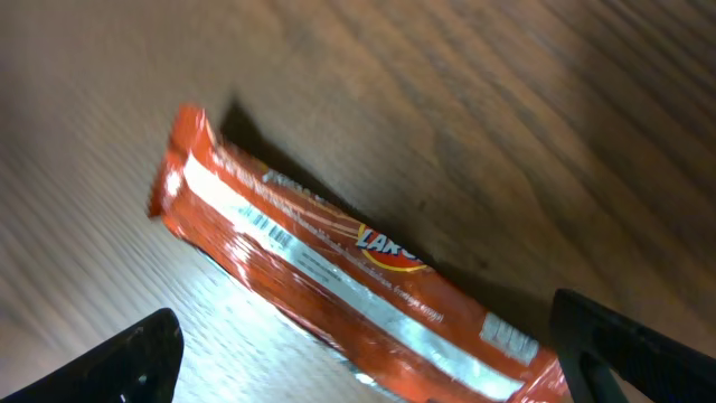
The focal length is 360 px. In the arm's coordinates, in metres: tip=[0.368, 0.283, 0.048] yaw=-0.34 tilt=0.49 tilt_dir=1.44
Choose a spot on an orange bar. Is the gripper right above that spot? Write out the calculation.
Orange bar: at (335, 281)
Spot straight below the gripper: (366, 299)
Gap right in the image ~ -0.012 m
Gap up in the image ~ 0.006 m
Image right, in the arm's axes = (cos(yaw), sin(yaw)) = (cos(-0.34), sin(-0.34)) = (0.943, -0.333)
Image up, in the arm's axes = (-sin(yaw), cos(yaw)) = (0.333, 0.943)
Move = gap right * image right + gap up * image up = -0.012 * (0.943, -0.333) + 0.006 * (0.333, 0.943) = (-0.009, 0.010) m
Goal = tip + move = (0.368, 0.283) + (-0.009, 0.010) = (0.359, 0.293) m
Length of the move = sqrt((-0.009)**2 + 0.010**2) = 0.013 m
Lined up (within 0.02 m)? 0.013 < 0.02, so yes
